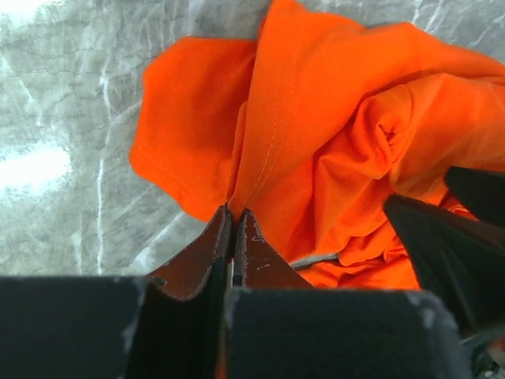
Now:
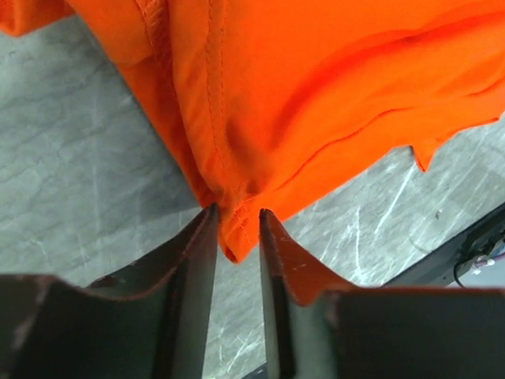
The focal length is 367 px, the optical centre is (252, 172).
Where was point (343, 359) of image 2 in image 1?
on the gripper
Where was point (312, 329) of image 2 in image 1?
on the gripper
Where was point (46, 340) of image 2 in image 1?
on the gripper
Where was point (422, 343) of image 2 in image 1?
on the gripper
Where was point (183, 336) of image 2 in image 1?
on the gripper
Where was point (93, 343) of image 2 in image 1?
on the gripper
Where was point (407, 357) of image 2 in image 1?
on the gripper
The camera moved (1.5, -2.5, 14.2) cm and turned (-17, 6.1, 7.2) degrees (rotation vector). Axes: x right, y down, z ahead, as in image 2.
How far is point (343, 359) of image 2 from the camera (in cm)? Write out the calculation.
Match in image 1: it moves with the camera, so can't triangulate
Depth ≈ 3.3 cm
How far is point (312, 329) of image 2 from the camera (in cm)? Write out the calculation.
Match in image 1: it moves with the camera, so can't triangulate
Depth ≈ 4.6 cm
